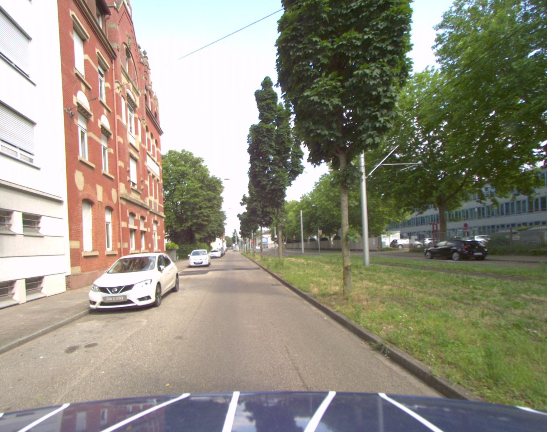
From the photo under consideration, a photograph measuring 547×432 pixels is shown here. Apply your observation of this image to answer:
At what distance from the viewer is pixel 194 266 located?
22.4 metres

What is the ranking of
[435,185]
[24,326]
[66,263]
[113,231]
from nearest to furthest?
[24,326] → [66,263] → [113,231] → [435,185]

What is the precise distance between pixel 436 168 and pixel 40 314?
2972 cm

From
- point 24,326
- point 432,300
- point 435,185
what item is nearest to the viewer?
point 24,326

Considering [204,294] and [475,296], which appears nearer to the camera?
[475,296]

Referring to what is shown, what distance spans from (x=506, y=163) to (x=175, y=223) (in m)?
36.0

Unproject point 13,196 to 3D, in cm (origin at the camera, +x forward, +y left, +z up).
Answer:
(762, 778, 61)

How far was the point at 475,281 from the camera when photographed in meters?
10.1

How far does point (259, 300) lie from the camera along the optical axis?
8.66m

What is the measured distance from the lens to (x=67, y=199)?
1027cm

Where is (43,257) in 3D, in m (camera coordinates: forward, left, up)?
(8.58, 7.85, -1.37)

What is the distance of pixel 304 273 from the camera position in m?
15.1

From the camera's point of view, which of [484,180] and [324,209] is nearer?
[484,180]

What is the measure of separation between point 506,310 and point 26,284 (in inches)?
501

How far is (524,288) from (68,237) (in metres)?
15.2

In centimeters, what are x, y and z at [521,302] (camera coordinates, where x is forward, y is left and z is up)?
(714, -559, -203)

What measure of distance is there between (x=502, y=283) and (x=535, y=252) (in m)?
14.1

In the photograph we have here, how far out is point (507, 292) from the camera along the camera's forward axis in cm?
819

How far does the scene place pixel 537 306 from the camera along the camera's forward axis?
6769 millimetres

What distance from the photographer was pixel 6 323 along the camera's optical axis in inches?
227

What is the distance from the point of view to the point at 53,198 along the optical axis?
952cm

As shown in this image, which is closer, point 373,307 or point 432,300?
point 373,307

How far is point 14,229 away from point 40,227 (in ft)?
3.89
